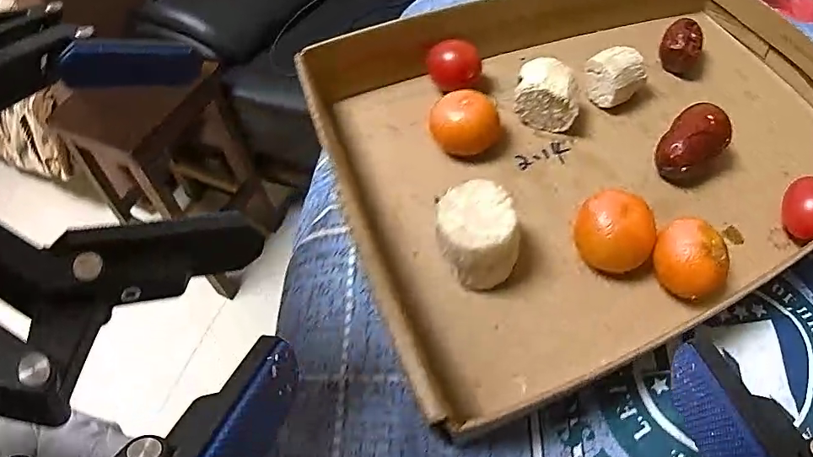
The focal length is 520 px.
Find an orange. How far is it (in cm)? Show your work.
Location: (616, 225)
Edge pixels: (614, 189), (614, 273)
Span in the image = 273 - 189 = 84 px
Physical span: about 3.3 cm
Distance from the camera = focal length * physical span / span in the image = 520 * 3.3 / 84 = 20.4 cm
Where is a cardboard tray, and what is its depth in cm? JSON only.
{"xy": [484, 358], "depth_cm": 18.7}
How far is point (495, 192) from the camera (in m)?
0.198
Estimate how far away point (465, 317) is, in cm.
19.8
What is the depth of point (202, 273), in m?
0.115
